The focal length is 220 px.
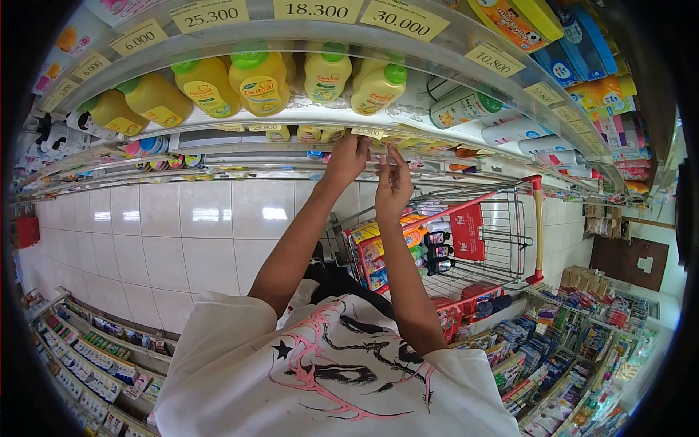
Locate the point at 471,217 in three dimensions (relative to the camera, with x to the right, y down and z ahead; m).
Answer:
(0.495, 0.010, 0.839)

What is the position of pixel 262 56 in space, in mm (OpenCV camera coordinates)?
(-77, -134, 144)

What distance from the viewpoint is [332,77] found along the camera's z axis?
21.8 centimetres

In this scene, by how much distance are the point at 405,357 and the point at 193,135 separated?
0.662m

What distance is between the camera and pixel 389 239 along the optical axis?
0.414 meters

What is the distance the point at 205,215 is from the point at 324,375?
143.2 centimetres

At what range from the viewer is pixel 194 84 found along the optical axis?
0.533 ft

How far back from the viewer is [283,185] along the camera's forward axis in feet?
4.623

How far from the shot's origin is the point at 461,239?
91.9cm

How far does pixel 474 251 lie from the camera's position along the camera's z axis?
870 millimetres

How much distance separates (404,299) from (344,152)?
28.6cm

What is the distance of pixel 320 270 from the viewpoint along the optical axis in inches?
52.99

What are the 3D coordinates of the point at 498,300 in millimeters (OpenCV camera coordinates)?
(1357, 803, 1650)

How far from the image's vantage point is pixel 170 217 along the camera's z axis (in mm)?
1237

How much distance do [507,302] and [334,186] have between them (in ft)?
7.229

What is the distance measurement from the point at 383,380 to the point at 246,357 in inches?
6.97

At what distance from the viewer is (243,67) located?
14.3 cm
